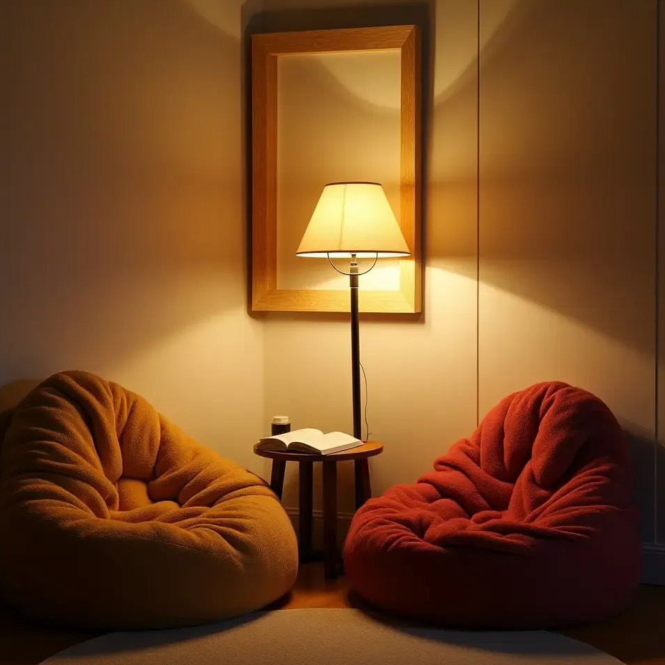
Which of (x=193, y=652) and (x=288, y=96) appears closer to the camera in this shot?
(x=193, y=652)

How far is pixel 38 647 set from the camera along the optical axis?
2.46 metres

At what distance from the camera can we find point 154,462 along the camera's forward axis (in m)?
3.15

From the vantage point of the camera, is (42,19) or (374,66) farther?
(374,66)

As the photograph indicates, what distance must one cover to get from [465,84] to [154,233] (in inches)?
51.7

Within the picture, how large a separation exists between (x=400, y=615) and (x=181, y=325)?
1.43 m

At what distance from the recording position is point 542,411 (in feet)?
10.4

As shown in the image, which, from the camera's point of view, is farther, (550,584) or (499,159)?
(499,159)

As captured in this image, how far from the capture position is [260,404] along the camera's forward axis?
3.87 metres

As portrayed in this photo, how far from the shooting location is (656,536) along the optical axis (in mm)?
3205

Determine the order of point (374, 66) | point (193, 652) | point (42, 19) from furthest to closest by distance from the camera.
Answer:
point (374, 66) → point (42, 19) → point (193, 652)

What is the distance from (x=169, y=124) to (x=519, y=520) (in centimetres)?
193

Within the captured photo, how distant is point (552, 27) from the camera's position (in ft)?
11.0

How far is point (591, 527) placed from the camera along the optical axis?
2.71 m

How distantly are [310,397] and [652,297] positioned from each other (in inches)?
55.0

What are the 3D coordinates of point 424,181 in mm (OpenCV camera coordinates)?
(360, -592, 3588)

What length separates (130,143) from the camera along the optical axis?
3.32m

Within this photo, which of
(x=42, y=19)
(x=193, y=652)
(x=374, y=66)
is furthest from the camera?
(x=374, y=66)

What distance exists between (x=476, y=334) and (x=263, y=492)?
1.04m

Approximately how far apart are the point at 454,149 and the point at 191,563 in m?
1.88

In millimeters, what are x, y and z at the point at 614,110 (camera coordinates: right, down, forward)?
(999, -788, 3257)

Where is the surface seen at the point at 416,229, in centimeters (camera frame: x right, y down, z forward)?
(33, -40, 355)

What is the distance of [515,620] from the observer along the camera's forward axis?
2569 millimetres
